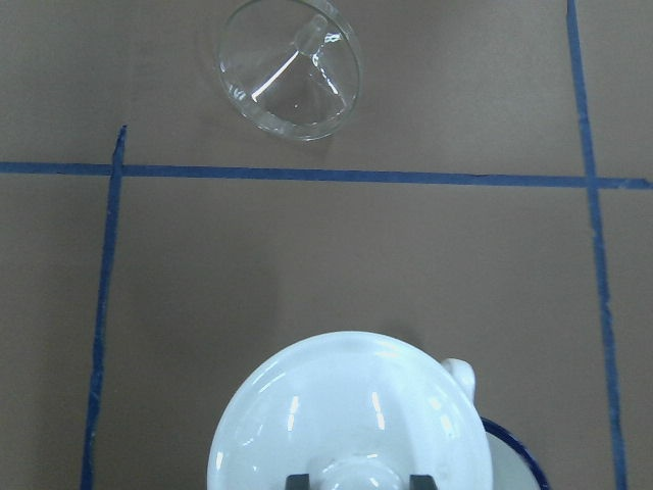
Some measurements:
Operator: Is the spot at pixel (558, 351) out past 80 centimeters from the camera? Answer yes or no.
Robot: no
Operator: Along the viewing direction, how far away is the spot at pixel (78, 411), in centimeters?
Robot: Roughly 36.3 centimeters.
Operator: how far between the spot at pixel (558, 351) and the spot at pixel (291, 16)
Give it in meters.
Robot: They're about 0.367 meters apart.
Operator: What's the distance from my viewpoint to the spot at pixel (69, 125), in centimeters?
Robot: Around 40.7 centimeters.
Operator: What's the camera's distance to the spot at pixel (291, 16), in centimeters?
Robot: That's 42.9 centimeters.
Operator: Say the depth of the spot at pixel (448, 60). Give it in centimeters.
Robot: I'd estimate 42.2 centimeters.
